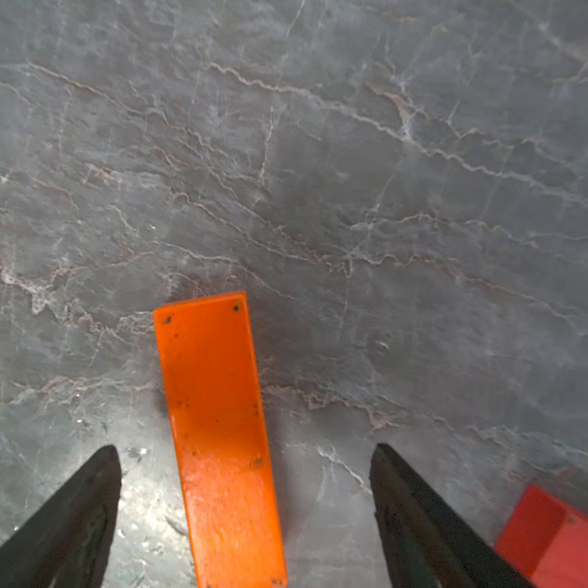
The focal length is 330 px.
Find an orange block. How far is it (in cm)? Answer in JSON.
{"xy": [203, 329], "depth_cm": 10.3}
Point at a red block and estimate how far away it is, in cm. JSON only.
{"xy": [565, 552], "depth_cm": 10.5}
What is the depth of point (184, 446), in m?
0.105
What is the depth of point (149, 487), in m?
0.121
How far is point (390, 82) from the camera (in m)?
0.114
